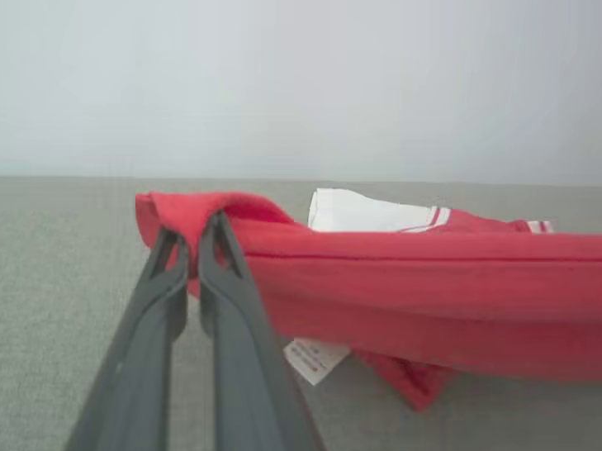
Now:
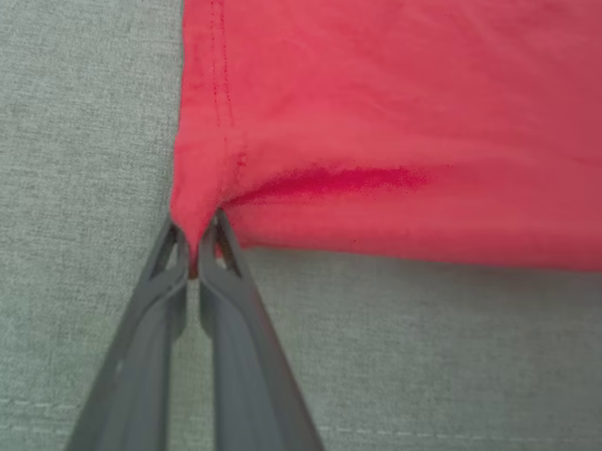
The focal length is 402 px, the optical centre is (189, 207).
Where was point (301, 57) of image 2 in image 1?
out of view
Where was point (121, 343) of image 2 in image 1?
on the gripper
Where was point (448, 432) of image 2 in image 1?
out of view
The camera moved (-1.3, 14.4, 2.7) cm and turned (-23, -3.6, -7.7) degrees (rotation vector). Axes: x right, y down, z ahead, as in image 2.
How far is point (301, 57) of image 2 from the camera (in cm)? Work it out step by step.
Match in image 1: out of view, so can't triangulate
Depth ~ 18.1 cm
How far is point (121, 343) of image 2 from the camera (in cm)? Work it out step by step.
Match in image 1: it moves with the camera, so can't triangulate
Depth ~ 6.8 cm
